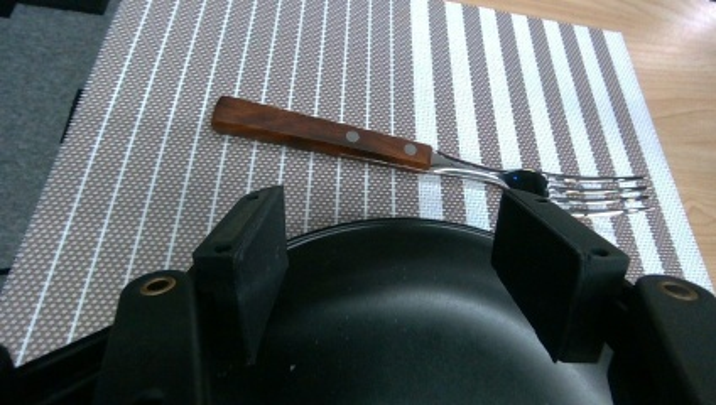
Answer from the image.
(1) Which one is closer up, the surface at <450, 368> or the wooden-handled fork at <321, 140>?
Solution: The surface at <450, 368>
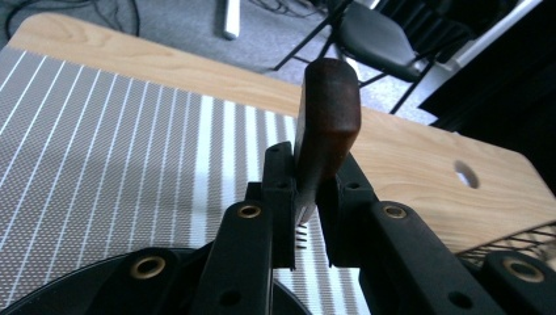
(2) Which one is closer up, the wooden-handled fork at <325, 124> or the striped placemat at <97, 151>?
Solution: The wooden-handled fork
